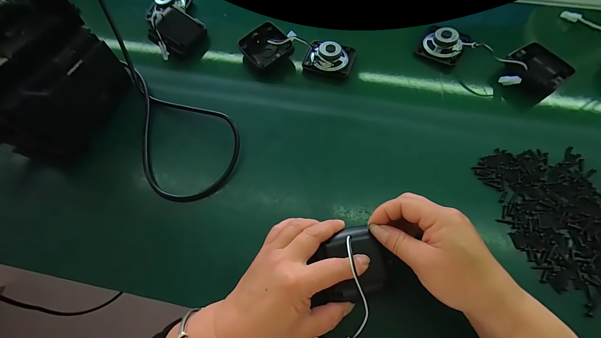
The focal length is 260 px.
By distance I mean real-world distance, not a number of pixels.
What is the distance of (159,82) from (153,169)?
14.4cm

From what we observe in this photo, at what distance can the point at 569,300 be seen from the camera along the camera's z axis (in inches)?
10.11

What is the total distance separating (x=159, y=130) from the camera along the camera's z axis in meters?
0.349

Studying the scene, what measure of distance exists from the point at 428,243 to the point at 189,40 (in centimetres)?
42.3

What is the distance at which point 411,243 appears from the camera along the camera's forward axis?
0.739ft

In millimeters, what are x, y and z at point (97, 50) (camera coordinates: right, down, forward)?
(-253, -148, 327)

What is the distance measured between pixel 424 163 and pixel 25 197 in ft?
1.739

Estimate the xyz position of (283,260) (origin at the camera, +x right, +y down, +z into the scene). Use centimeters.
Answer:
(-1.5, 7.9, 22.7)

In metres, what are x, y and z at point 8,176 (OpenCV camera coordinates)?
(-0.378, 0.009, 0.339)

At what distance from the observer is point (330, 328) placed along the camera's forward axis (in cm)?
23.0

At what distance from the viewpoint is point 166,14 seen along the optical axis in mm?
396

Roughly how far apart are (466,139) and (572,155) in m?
0.124

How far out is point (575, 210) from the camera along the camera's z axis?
0.290m

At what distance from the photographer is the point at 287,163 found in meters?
0.323

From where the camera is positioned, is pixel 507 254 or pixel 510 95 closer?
pixel 507 254

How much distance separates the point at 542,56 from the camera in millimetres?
379

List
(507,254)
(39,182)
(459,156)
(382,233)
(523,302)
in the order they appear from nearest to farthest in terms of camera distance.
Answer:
(523,302) < (382,233) < (507,254) < (459,156) < (39,182)

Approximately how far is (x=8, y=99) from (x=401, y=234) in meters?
0.396

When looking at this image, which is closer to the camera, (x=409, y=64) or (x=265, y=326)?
(x=265, y=326)

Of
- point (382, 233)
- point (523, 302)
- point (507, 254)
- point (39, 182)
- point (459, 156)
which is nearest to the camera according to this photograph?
point (523, 302)

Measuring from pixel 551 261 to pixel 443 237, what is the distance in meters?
0.166

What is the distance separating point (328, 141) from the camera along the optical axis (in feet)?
1.101
